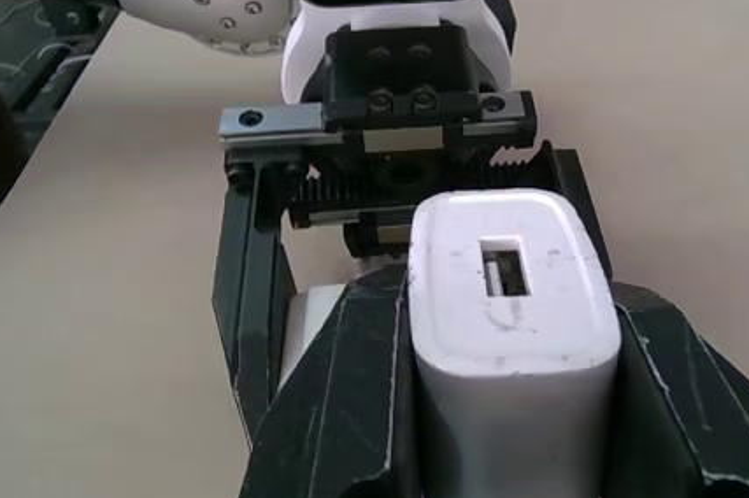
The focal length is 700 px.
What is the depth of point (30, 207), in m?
0.25
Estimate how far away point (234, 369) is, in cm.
13.2
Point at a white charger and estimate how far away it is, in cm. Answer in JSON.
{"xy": [513, 316], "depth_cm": 7.4}
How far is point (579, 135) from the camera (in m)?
0.27
